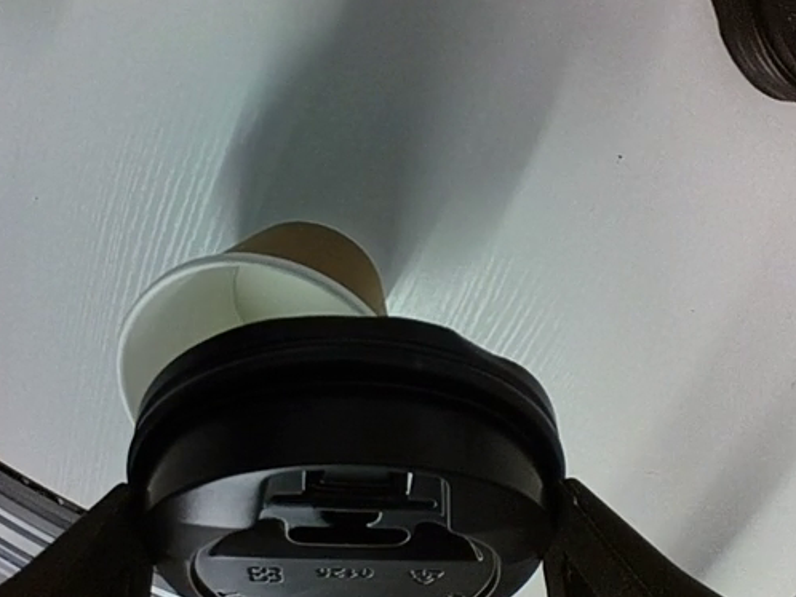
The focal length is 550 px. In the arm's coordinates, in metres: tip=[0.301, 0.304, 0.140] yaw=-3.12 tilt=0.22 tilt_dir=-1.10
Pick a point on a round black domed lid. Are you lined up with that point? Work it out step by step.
Round black domed lid: at (347, 468)
Going straight down, the gripper lands at: (348, 517)
Gap right in the image ~ 0.002 m
Gap up in the image ~ 0.025 m
Image right, in the arm's axes = (cos(yaw), sin(yaw)) = (cos(-3.12), sin(-3.12)) = (-1.000, -0.022)
Image up, in the arm's axes = (-sin(yaw), cos(yaw)) = (0.022, -1.000)
Move = gap right * image right + gap up * image up = 0.002 * (-1.000, -0.022) + 0.025 * (0.022, -1.000) = (-0.001, -0.025) m
Goal = tip + move = (0.301, 0.304) + (-0.001, -0.025) = (0.300, 0.279) m
Length of the move = sqrt((-0.001)**2 + (-0.025)**2) = 0.025 m
Lined up (within 0.02 m)? 0.025 >= 0.02, so no
